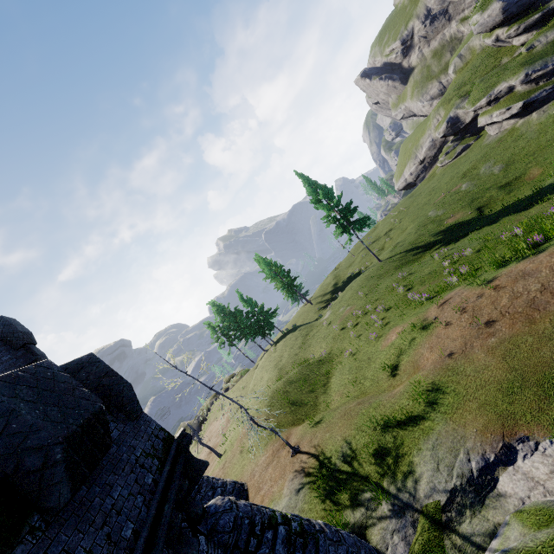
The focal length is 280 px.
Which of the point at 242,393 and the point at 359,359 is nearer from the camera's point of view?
the point at 359,359

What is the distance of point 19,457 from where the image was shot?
3.55m

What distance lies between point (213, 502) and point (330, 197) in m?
31.3

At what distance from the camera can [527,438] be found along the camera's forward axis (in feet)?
25.1

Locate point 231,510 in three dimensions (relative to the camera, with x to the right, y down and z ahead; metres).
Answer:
(-1.09, 5.61, 6.66)

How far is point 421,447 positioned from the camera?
9484 millimetres

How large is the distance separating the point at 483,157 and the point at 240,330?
44328 millimetres

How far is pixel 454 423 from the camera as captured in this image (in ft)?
30.4

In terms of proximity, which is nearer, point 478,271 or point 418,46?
point 478,271

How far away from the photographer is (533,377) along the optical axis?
872cm

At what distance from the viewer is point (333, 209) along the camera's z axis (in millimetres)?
33562

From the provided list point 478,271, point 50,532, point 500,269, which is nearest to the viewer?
point 50,532

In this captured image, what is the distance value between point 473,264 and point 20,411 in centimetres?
2127

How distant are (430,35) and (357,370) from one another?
2875 inches

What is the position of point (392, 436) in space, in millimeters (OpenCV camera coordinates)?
(4436, 6130, 10633)

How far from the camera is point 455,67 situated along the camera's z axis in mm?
48281

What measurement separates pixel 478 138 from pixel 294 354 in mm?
42625

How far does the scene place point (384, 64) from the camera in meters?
68.2

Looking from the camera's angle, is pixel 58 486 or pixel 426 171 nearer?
pixel 58 486

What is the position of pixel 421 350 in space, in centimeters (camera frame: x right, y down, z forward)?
(726, 366, 1387)

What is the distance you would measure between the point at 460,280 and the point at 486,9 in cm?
4067

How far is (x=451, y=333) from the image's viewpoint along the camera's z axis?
1284 centimetres

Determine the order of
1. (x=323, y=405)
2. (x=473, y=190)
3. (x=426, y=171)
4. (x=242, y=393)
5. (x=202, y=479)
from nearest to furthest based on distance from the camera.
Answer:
1. (x=202, y=479)
2. (x=323, y=405)
3. (x=473, y=190)
4. (x=242, y=393)
5. (x=426, y=171)
